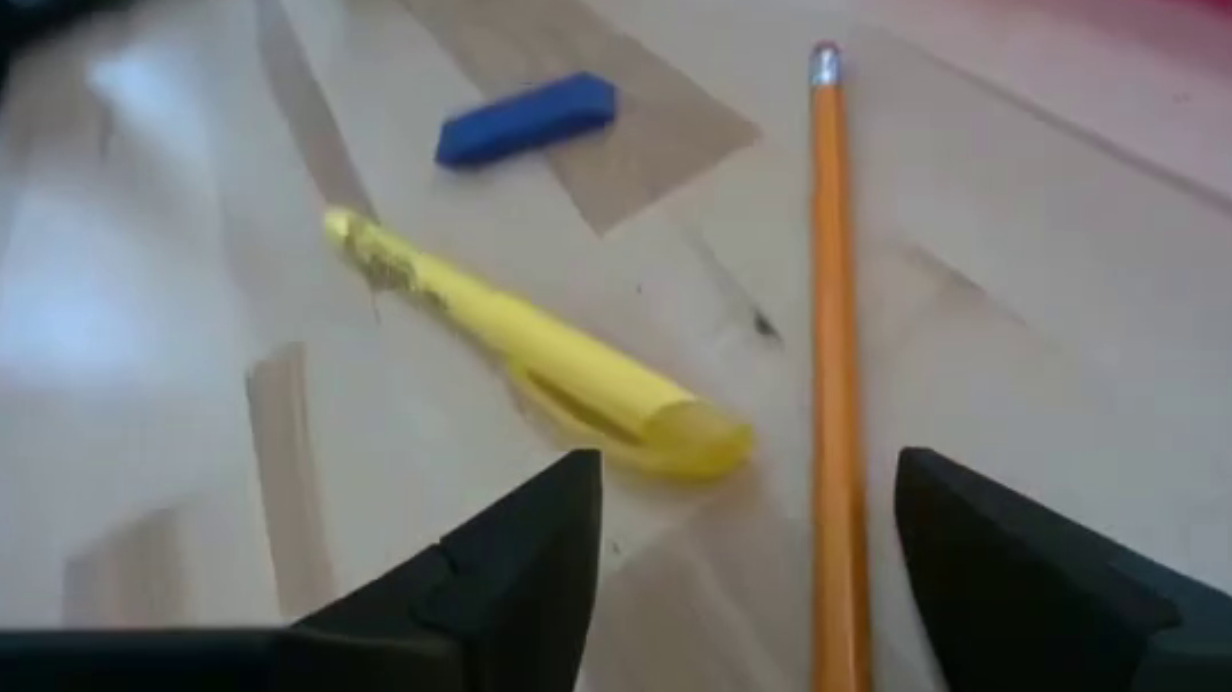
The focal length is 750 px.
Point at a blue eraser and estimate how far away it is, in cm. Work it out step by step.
Position in the image: (557, 111)
Opposite edges: (436, 151), (614, 92)
Span in the image = sqrt((614 - 436)^2 + (151 - 92)^2) = 188 px
True span ≈ 5.2 cm
Distance from the camera = focal length * true span / span in the image = 750 * 5.2 / 188 = 20.7 cm
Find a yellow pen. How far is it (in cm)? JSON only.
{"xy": [610, 399], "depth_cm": 13.0}
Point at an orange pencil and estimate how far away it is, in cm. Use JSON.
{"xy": [843, 649], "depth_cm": 9.9}
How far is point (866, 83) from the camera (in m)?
0.17
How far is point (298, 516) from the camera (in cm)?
14.5
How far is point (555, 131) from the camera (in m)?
0.20
